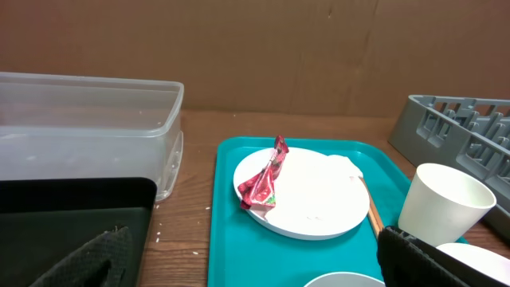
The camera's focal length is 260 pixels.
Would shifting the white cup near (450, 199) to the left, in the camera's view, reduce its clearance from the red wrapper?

yes

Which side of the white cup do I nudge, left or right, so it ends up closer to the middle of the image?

right

